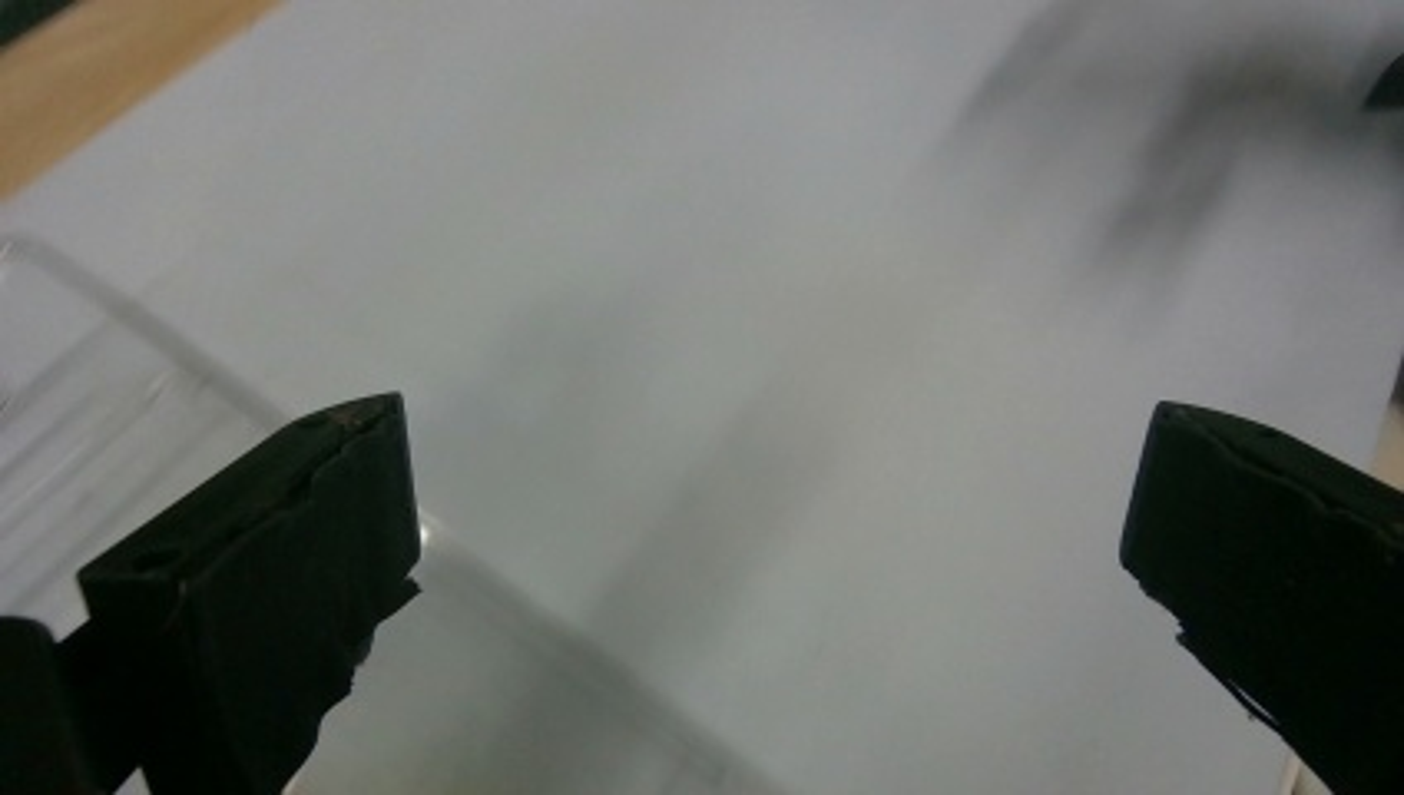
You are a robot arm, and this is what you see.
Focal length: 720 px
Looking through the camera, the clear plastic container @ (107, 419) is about 24.6 cm away.
